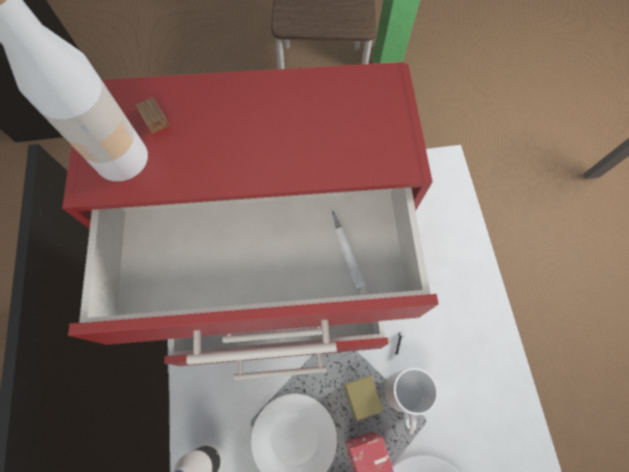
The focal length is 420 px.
At what distance from the camera does the mug at 411,394 appear? Tell me briefly.
Around 878 millimetres.
Tell me the distance from the camera to the plate at 294,436. Tell me briefly.
Estimated at 848 millimetres.
Which one is closer up, the marker at 349,258 or the block at 363,397? Tell me briefly.
The marker is closer.
